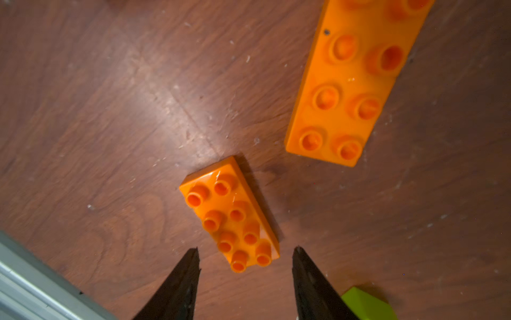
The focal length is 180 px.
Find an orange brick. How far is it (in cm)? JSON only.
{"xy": [229, 213], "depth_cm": 9.1}
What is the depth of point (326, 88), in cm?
6.5
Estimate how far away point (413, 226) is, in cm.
10.0
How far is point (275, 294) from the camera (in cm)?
13.6
